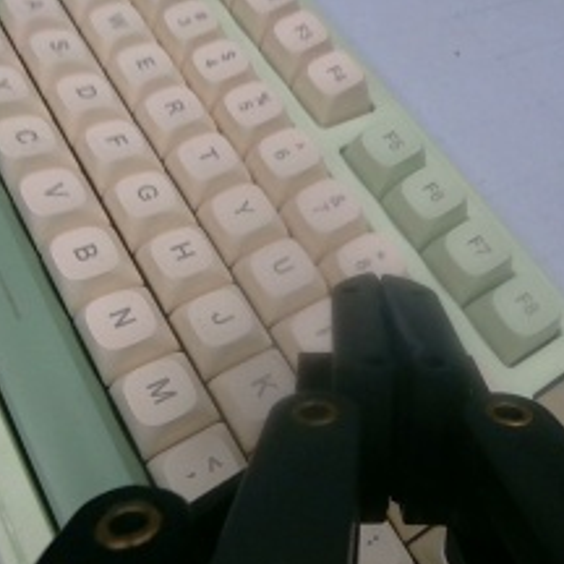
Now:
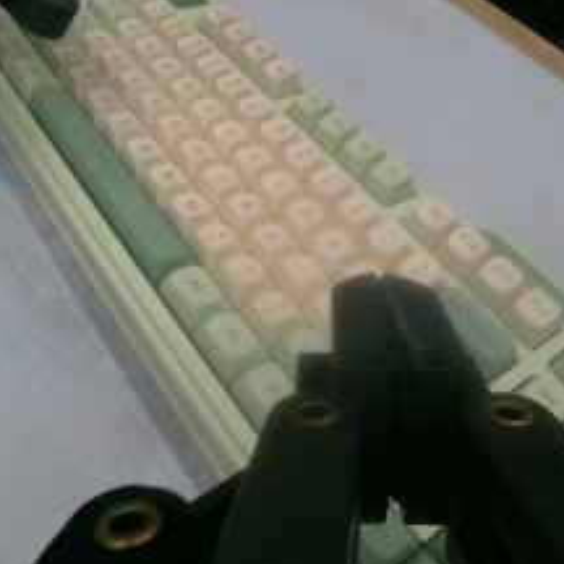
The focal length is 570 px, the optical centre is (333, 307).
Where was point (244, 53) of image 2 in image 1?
[274, 38]
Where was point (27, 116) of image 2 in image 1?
out of view
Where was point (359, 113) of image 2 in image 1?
[448, 118]
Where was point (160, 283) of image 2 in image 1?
out of view
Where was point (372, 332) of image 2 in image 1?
on the gripper
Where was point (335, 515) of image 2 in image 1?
on the gripper
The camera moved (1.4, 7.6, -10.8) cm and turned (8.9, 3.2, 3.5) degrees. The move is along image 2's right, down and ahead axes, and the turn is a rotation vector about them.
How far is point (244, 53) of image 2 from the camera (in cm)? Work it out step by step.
In image 1: (274, 38)
Lens distortion: small
With the camera's turn undone = (274, 38) rotated by (-8.9, -3.2, -3.5) degrees = (233, 143)
Shift in y = 143 − 53 = 90 px
Pixels from centre = 143 − 307 = -164 px
Depth = (focal length × move down − pixels from centre × move ahead) ÷ shift = (570 × 7.6 − (-164) × (-10.8)) ÷ 90 = (4332 − 1771.2) ÷ 90 = 2560.8 ÷ 90 = 28.5 cm
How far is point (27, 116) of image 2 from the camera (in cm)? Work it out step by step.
In image 1: out of view, so can't triangulate
Depth by eye ≈ 24.1 cm
